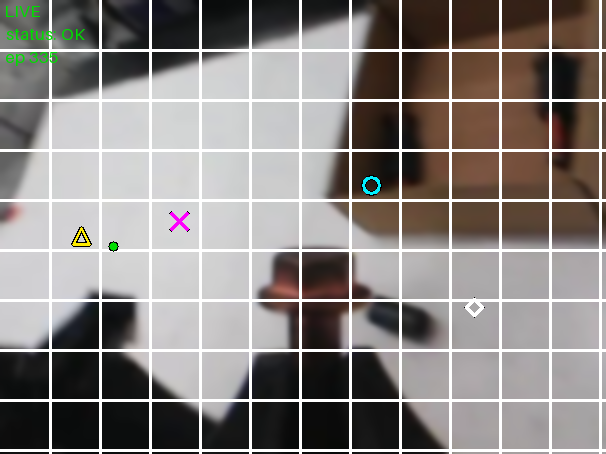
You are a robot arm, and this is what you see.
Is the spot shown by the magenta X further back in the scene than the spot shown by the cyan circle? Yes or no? Yes
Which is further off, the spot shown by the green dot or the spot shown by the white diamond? The spot shown by the green dot
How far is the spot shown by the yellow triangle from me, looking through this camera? Approximately 0.613 m
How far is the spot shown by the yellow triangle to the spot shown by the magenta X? Approximately 0.139 m
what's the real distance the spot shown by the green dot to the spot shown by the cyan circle Approximately 0.283 m
